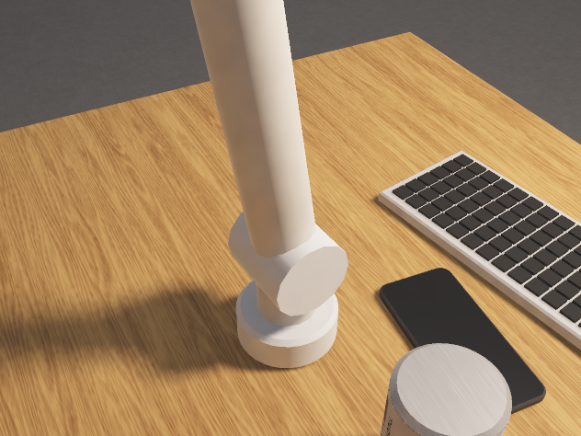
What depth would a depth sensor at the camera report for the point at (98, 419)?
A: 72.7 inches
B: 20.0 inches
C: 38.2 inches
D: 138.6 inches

B

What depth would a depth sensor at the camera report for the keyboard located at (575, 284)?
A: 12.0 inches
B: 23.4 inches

B

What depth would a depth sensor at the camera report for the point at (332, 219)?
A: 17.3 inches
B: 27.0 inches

B

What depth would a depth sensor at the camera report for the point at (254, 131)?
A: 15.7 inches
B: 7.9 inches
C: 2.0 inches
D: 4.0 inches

A

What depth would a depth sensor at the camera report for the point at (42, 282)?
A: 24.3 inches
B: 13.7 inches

A

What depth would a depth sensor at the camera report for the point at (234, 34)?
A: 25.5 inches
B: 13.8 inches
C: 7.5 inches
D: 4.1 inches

B

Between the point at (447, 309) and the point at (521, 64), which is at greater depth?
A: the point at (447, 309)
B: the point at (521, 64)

B

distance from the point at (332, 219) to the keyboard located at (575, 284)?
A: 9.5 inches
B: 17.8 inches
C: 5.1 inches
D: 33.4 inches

A

